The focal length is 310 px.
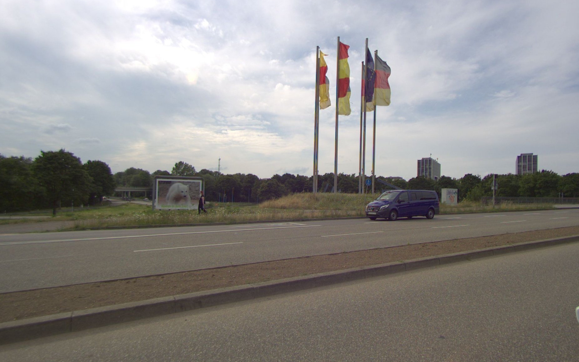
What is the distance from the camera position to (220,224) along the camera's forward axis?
1558cm

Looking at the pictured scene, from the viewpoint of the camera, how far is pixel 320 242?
9011 millimetres

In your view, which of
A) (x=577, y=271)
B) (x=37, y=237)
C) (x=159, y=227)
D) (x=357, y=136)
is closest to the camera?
(x=577, y=271)

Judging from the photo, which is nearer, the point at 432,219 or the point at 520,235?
the point at 520,235

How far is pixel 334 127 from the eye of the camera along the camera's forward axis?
37729 millimetres

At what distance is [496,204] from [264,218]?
84.9 ft

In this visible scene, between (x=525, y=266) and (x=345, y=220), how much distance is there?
10.7m

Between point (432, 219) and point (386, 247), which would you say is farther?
point (432, 219)

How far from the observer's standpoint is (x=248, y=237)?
33.4 feet

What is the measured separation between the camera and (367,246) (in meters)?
8.18

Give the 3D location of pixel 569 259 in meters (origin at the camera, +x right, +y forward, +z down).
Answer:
(6.21, 6.74, 1.66)

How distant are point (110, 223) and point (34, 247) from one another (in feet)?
24.8

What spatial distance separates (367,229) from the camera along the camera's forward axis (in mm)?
11930

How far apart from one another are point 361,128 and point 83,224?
101 ft

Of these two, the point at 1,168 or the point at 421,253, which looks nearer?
the point at 421,253

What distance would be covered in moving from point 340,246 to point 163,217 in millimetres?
11770

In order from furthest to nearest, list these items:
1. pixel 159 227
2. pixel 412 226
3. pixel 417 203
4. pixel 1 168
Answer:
pixel 1 168, pixel 417 203, pixel 159 227, pixel 412 226

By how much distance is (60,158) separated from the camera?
59.6 metres

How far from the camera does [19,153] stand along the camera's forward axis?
53420 millimetres

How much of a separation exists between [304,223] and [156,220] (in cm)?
794

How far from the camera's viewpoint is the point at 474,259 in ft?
21.4

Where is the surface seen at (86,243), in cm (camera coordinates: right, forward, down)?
(-604, 922, 178)

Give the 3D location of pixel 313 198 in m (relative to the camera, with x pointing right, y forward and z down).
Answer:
(2.70, 33.88, 1.87)
